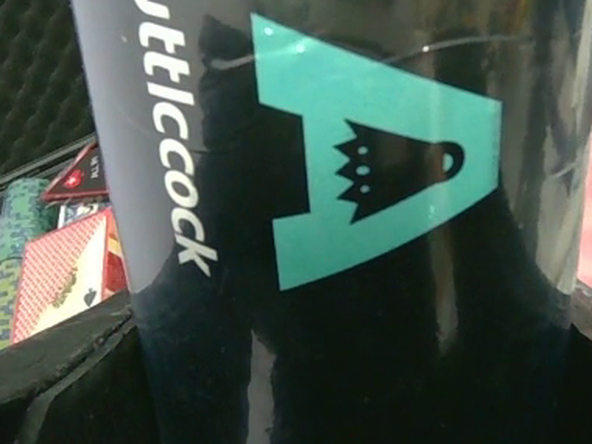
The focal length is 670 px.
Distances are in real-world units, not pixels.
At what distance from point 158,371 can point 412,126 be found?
0.050m

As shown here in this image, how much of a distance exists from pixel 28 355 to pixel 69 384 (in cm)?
1.0

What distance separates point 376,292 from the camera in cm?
7.1

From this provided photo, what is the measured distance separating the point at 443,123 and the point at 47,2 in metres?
0.509

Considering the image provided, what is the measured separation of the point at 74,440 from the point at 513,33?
7.0 cm

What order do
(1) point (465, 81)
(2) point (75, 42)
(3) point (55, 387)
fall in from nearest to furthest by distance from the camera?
(1) point (465, 81)
(3) point (55, 387)
(2) point (75, 42)

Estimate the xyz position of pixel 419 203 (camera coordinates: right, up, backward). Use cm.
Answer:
(1.3, 0.2, -6.7)

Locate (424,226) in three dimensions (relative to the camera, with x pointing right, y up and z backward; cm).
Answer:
(1.3, 0.0, -6.8)

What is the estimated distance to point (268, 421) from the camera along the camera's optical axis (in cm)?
8.2

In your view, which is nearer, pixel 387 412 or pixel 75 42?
pixel 387 412

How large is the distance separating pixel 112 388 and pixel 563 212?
0.065 m

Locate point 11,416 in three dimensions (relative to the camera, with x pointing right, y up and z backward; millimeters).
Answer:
(-29, -20, -73)

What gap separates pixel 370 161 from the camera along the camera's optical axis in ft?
0.211

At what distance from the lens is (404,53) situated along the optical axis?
0.059m

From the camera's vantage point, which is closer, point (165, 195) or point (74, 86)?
point (165, 195)

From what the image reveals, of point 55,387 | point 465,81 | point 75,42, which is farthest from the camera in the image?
point 75,42

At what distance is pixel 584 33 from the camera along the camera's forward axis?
0.217ft

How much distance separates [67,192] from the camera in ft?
1.508

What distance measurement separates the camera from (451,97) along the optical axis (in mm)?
62

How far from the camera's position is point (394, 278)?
0.070 metres

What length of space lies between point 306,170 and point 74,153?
1.505ft

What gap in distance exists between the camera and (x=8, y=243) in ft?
1.497
